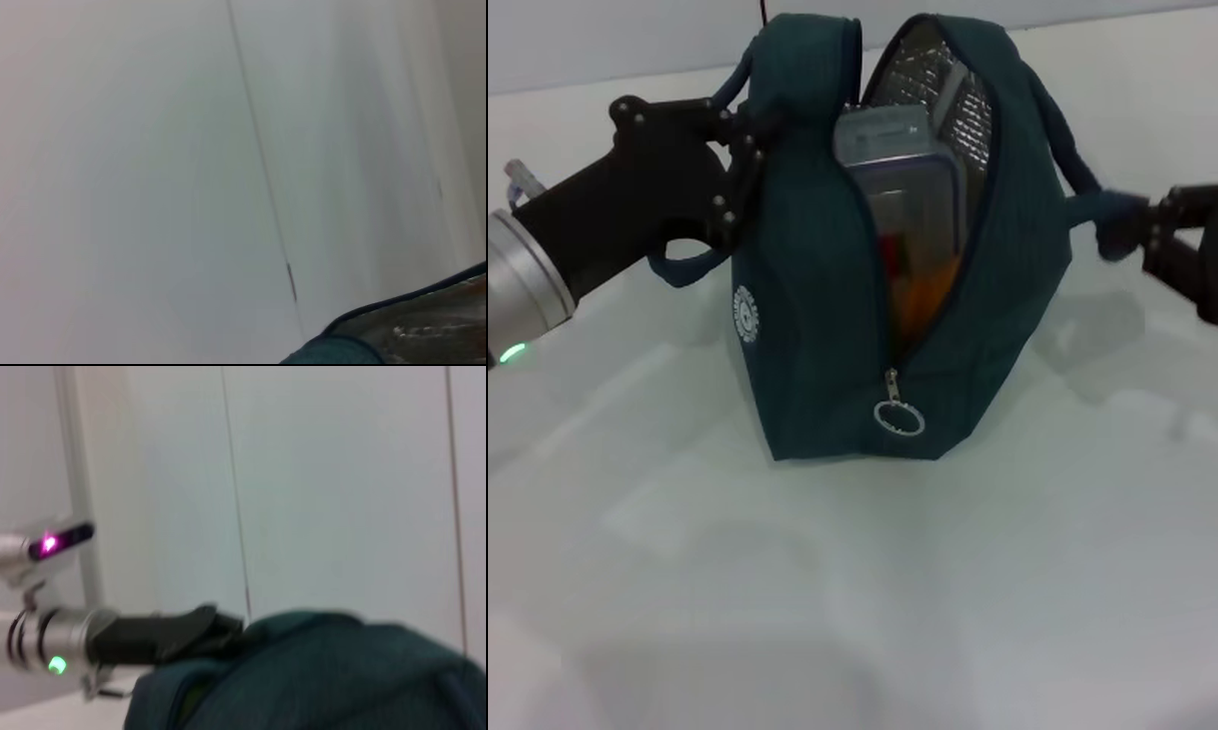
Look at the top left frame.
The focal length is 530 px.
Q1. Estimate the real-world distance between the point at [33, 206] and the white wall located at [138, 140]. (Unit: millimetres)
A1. About 116 mm

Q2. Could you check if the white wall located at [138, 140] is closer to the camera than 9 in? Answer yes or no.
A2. No

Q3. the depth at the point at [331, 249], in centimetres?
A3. About 72 cm

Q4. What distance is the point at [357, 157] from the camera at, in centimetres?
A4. About 84 cm

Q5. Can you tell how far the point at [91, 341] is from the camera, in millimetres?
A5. About 377 mm

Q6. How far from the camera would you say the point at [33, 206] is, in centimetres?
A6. About 35 cm

